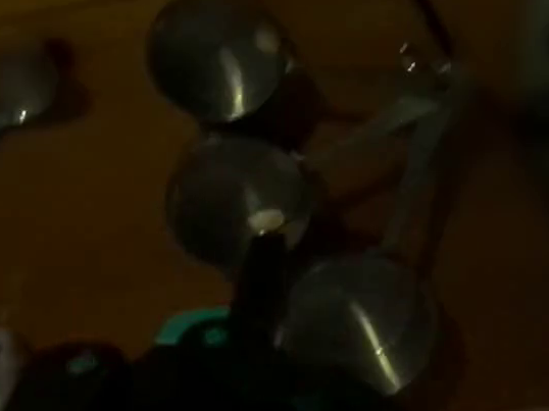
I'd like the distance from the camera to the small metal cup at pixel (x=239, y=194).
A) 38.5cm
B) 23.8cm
A

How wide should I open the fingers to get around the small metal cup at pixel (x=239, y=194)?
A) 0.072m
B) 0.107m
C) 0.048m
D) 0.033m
A

